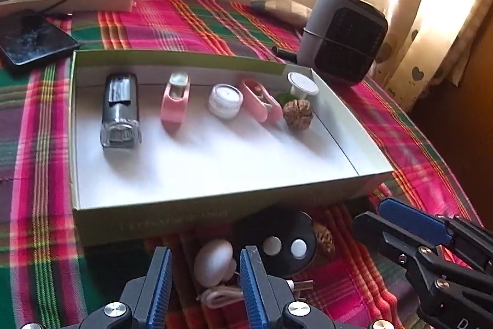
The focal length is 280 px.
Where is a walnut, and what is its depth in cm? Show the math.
Pixel: (297, 114)
Endpoints: (295, 97), (301, 130)
Size in pixels = √((301 - 295)² + (130 - 97)²) = 34 px
Actual size ≈ 3.0 cm
Depth = focal length · actual size / size in pixels = 280 · 3.0 / 34 = 24.7 cm
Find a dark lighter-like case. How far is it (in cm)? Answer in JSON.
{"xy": [120, 109], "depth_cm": 17.5}
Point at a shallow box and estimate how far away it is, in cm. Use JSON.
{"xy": [205, 212], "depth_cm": 14.5}
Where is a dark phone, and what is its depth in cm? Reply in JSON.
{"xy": [31, 38], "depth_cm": 23.2}
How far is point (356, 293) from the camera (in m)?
0.164
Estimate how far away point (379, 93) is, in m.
0.427
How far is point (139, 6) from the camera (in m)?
0.372
